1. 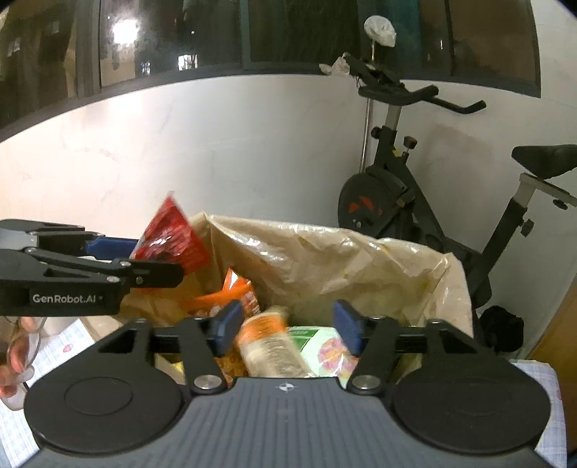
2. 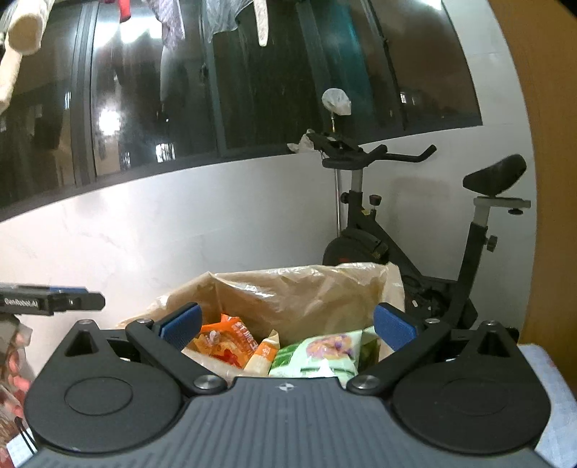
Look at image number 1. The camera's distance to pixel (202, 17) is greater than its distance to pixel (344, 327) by 75 cm.
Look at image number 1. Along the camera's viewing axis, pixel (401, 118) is 114 cm out.
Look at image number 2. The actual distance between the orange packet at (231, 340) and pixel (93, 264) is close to 94 cm.
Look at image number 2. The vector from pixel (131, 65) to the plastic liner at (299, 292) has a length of 146 cm.
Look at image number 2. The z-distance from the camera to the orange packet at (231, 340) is 36 cm.
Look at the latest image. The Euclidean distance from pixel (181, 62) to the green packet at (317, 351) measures 154 cm.
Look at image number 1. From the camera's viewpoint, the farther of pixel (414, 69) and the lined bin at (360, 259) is pixel (414, 69).
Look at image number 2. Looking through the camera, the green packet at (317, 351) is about 27 cm away.
